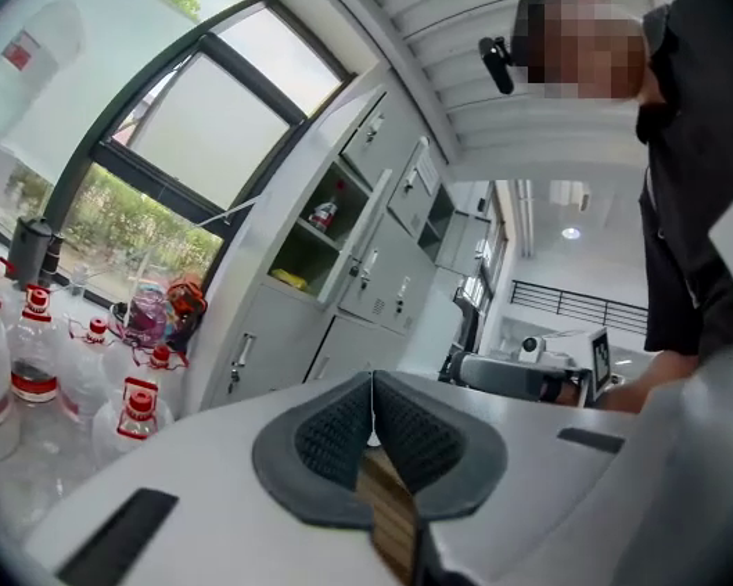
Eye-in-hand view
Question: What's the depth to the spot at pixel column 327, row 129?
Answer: 77.3 centimeters

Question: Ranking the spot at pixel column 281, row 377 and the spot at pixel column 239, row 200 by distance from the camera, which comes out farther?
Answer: The spot at pixel column 239, row 200

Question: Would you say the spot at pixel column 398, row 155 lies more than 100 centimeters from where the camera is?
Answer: Nope

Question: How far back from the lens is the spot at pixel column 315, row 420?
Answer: 7.1 centimeters

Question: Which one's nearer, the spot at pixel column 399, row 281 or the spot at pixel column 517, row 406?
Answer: The spot at pixel column 517, row 406

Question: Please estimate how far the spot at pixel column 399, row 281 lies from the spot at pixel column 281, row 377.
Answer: 65.1 centimeters

